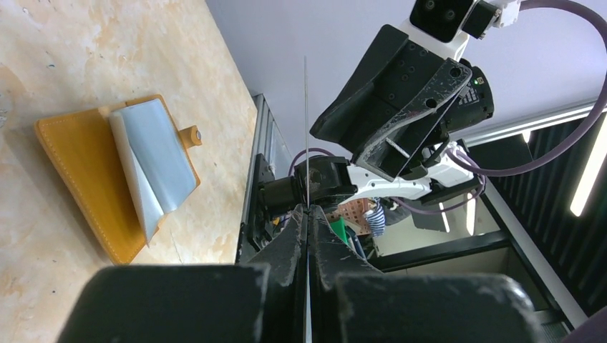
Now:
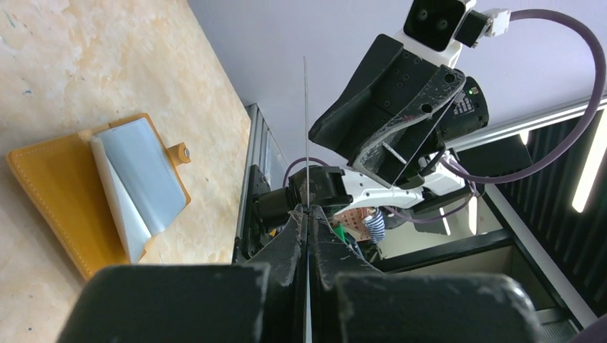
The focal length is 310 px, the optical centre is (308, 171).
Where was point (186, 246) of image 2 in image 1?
[195, 227]
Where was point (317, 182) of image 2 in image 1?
[322, 172]
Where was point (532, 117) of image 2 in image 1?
[536, 117]
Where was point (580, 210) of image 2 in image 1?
[578, 214]
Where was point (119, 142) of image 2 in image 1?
[135, 121]
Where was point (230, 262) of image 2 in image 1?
[235, 250]
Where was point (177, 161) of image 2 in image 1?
[188, 143]
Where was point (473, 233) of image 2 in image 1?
[470, 233]
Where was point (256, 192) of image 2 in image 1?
[262, 180]
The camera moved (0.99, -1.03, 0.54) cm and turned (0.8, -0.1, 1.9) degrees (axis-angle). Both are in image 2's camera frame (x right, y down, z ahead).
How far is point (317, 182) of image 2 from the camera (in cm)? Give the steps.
Match in image 1: (322, 172)
Lens distortion: small
With the camera's turn undone = (322, 172) rotated by (-0.8, 0.1, -1.9) degrees = (323, 176)
Parallax in x = 323 - 317 = 6 px, too small to triangulate
Depth by eye ≈ 46.6 cm
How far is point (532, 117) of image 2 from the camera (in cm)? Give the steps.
Match in image 1: (536, 117)
Lens distortion: small
With the camera's turn undone = (536, 117) rotated by (-0.8, 0.1, -1.9) degrees = (534, 114)
Parallax in y = 114 - 117 = -3 px, too small to triangulate
Depth by eye ≈ 82.9 cm
